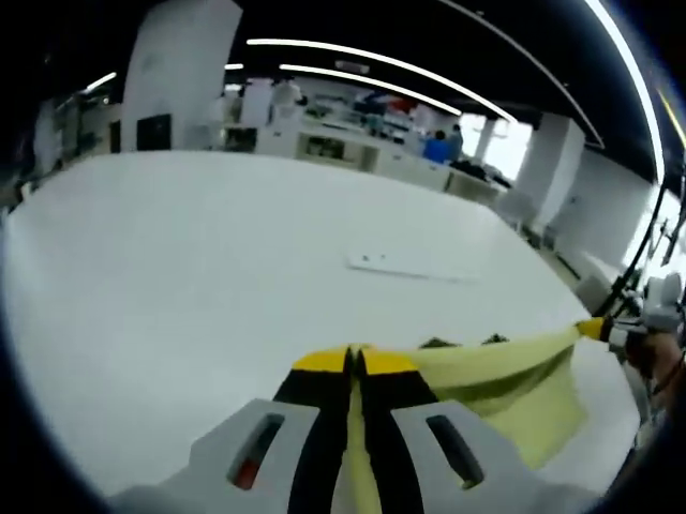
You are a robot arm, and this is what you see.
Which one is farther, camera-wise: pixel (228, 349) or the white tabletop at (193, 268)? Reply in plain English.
Comparing how far pixel (228, 349) and the white tabletop at (193, 268) are from the camera, the farther is the white tabletop at (193, 268).
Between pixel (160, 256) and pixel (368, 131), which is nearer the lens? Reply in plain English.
Of pixel (368, 131) and pixel (160, 256), the lower depth value goes to pixel (160, 256).
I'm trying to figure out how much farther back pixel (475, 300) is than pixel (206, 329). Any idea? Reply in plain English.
Along the optical axis, pixel (475, 300) lies beyond pixel (206, 329) by 5.6 inches.
